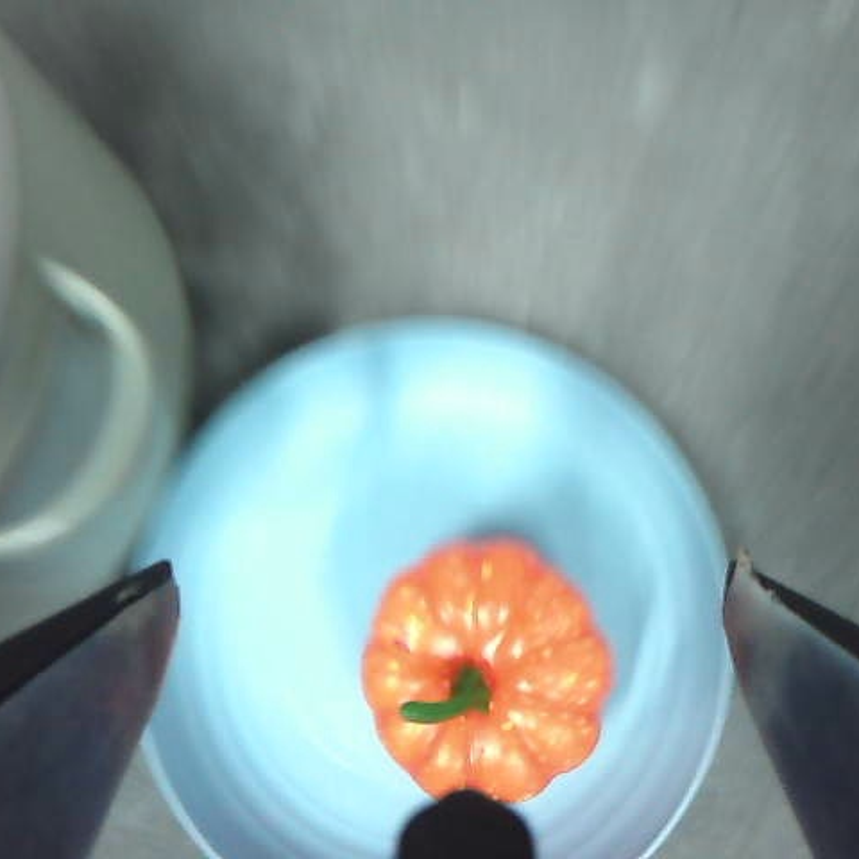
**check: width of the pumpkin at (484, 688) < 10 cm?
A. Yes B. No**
A. Yes

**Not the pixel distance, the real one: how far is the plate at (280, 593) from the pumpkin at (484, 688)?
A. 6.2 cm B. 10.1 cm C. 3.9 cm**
B. 10.1 cm

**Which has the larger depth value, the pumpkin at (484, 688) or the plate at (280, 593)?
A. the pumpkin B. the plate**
B. the plate

